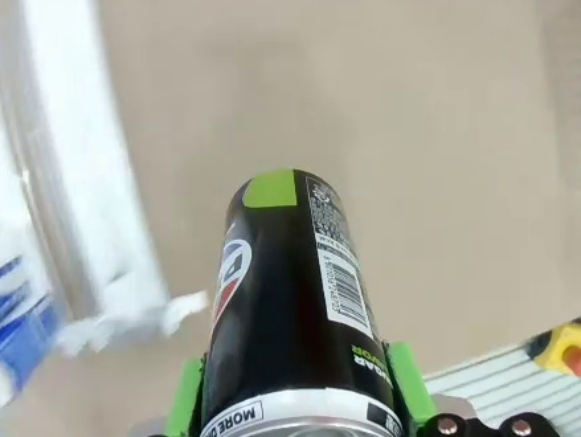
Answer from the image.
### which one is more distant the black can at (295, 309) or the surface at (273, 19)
surface at (273, 19)

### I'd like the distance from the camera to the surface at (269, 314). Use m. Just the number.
0.127

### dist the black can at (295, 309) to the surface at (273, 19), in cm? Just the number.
34.1

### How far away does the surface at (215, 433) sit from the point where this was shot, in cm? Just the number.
10.4

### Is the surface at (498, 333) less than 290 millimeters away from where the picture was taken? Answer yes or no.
No

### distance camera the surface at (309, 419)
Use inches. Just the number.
3.8

